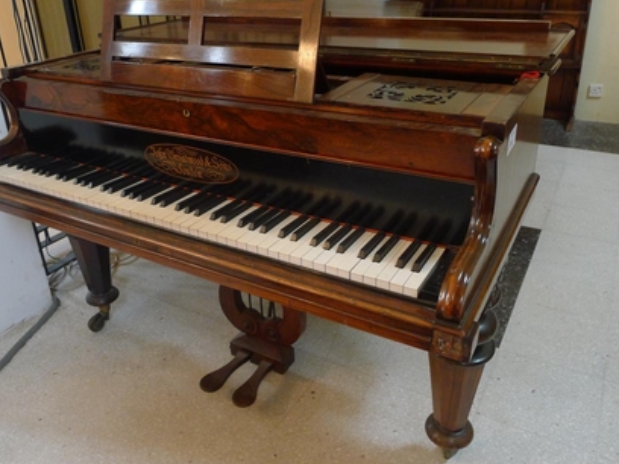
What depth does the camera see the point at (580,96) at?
In this image, the depth of the point at (580,96) is roughly 4.35 meters.
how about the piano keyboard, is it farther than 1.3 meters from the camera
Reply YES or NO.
YES
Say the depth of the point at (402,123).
The distance from the camera to the point at (402,123) is 1.55 meters.
